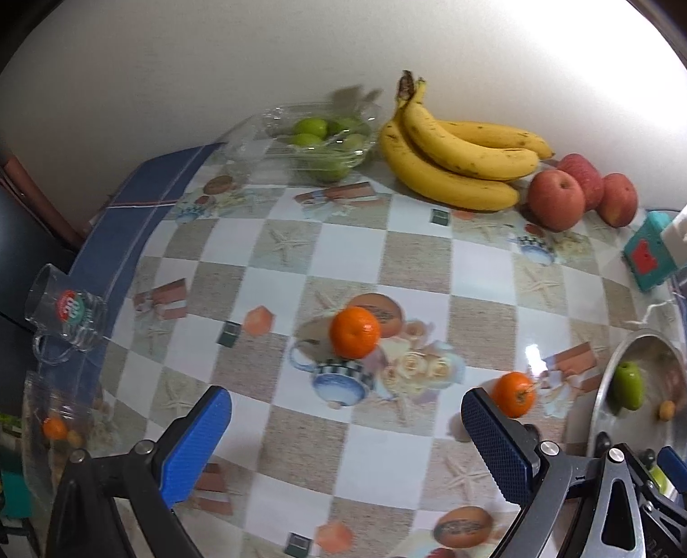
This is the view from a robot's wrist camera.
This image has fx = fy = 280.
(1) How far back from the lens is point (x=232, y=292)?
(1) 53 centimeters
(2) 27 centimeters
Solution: (2)
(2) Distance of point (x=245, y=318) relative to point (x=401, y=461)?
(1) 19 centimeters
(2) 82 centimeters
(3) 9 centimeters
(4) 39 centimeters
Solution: (1)
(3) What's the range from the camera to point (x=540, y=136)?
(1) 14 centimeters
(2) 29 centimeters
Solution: (2)
